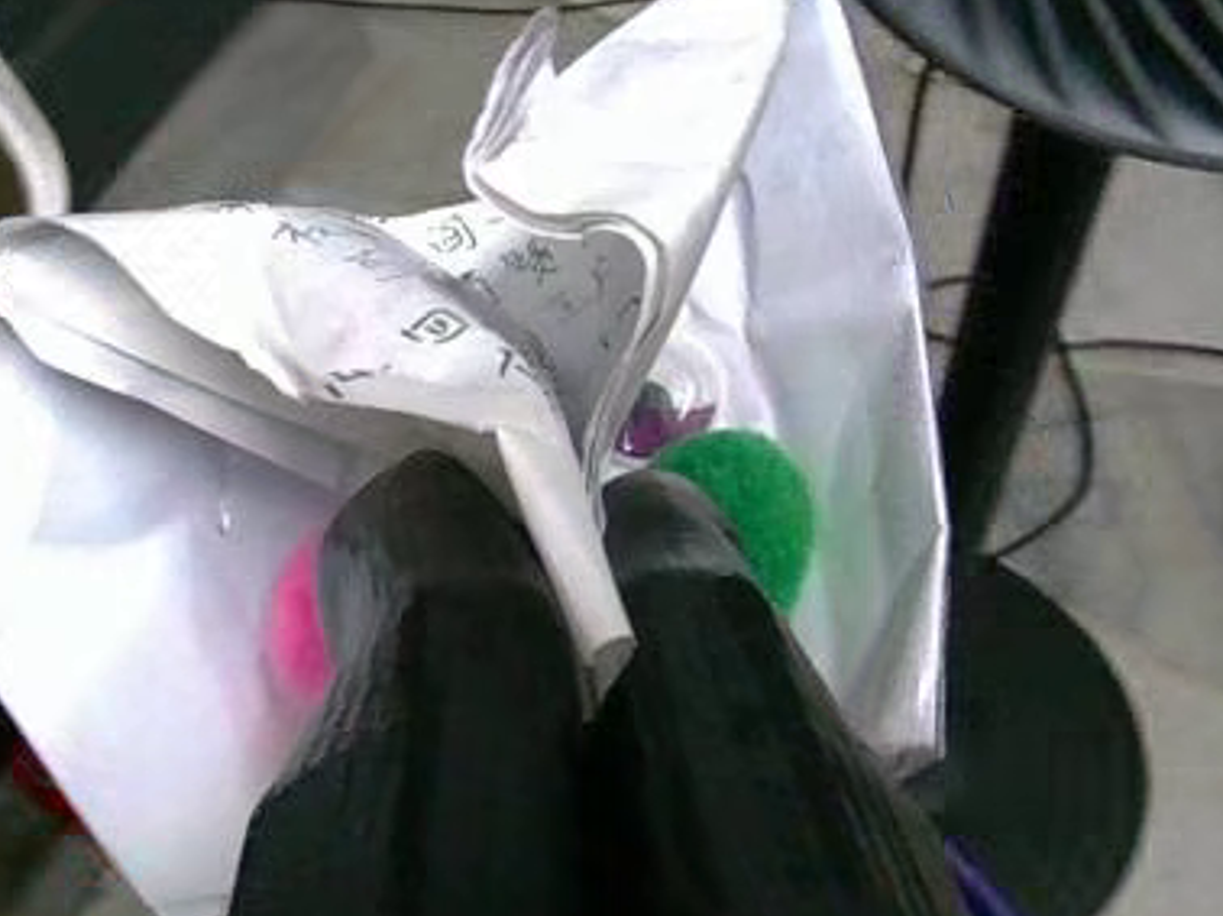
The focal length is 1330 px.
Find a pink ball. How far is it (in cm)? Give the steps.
Position in the image: (302, 665)
Opposite edges: (291, 550), (302, 698)
Size in pixels = √((302 − 291)² + (698 − 550)²) = 148 px
Real size ≈ 1.3 cm
Depth = focal length × real size ÷ size in pixels = 1330 × 1.3 ÷ 148 = 11.7 cm
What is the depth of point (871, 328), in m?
0.13
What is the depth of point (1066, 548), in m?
0.86
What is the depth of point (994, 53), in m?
0.29
